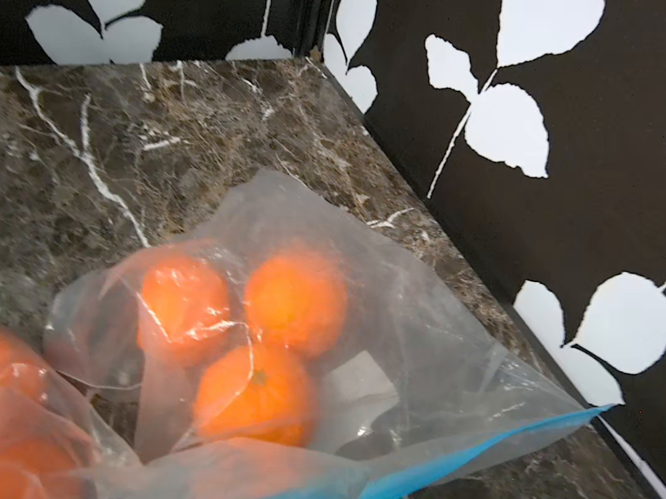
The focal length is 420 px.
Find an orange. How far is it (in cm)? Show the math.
Location: (253, 399)
Opposite edges: (198, 390), (314, 397)
Span in pixels = √((314 − 198)² + (397 − 390)²) = 116 px
Physical span ≈ 6.8 cm
Distance from the camera = focal length × physical span ÷ span in pixels = 420 × 6.8 ÷ 116 = 24.6 cm
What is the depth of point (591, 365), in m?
0.413
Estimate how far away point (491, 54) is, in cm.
40.9
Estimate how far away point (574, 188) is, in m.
0.380
